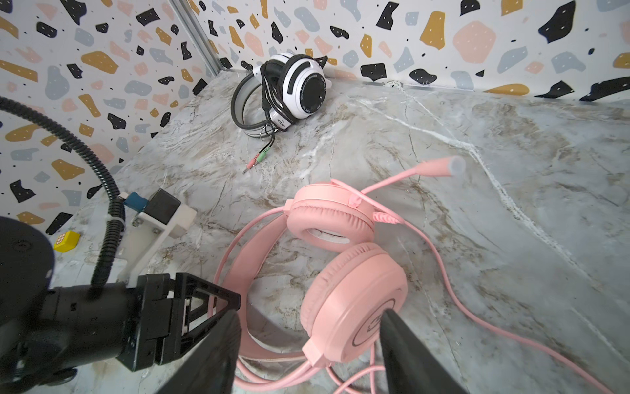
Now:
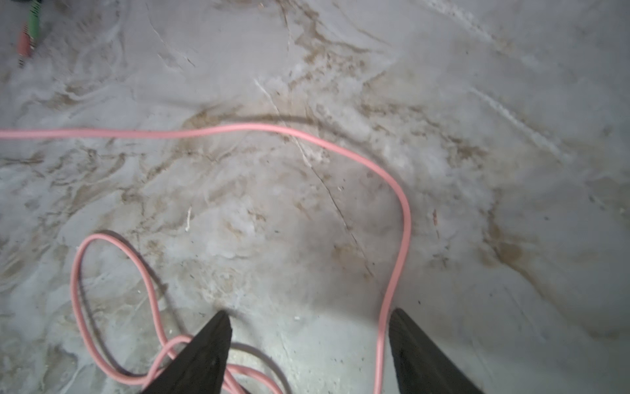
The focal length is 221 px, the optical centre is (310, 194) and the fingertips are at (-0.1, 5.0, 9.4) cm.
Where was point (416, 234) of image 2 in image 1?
out of view
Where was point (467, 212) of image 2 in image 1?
out of view
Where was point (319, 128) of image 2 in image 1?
[443, 289]
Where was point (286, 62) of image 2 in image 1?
[422, 234]
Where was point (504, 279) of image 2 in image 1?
out of view
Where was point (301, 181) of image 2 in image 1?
[426, 325]
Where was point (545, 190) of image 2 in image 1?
out of view
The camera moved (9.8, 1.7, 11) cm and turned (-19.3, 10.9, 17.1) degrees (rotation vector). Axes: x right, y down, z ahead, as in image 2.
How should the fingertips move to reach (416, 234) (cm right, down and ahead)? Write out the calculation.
Match in image 1: out of view, so can't triangulate
Estimated depth ~ 13.9 cm
Right of the camera = (x - centre x) * depth / focal length = (416 - 310) * 13.9 / 221 = 6.7 cm
Down from the camera = (y - centre y) * depth / focal length = (234 - 194) * 13.9 / 221 = 2.5 cm
From the fingertips = (right, down, depth) - fingertips = (6.7, 2.5, 13.9) - (-0.1, 5.0, 9.4) = (6.8, -2.5, 4.5) cm
Between the fingers? no
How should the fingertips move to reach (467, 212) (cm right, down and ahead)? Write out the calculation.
Match in image 1: out of view, so can't triangulate
Estimated depth ~ 13.5 cm
Right of the camera = (x - centre x) * depth / focal length = (467 - 310) * 13.5 / 221 = 9.6 cm
Down from the camera = (y - centre y) * depth / focal length = (212 - 194) * 13.5 / 221 = 1.1 cm
From the fingertips = (right, down, depth) - fingertips = (9.6, 1.1, 13.5) - (-0.1, 5.0, 9.4) = (9.7, -3.9, 4.1) cm
Between the fingers? no
